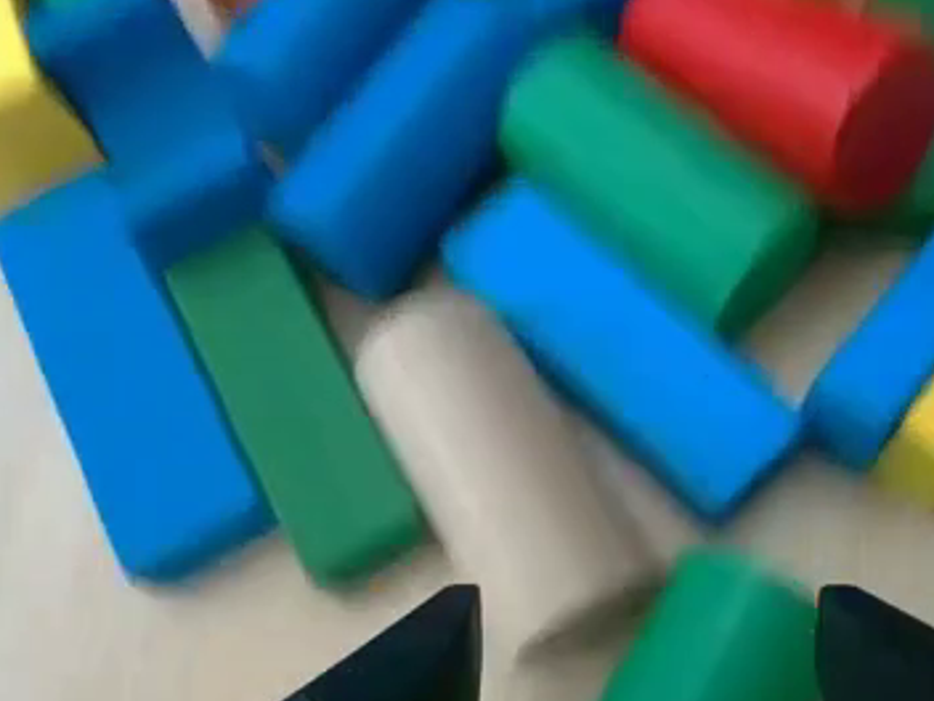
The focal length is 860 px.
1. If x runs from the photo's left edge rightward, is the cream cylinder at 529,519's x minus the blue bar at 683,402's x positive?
no
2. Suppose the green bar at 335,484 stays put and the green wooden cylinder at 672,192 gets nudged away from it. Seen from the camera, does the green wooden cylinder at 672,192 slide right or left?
right
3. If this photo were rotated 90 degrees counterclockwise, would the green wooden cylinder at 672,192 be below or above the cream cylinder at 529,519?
above
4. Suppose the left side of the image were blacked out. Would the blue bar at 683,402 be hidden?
no
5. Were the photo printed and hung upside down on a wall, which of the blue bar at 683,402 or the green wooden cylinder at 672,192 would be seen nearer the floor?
the green wooden cylinder
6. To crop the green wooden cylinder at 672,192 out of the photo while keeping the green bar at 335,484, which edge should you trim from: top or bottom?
top
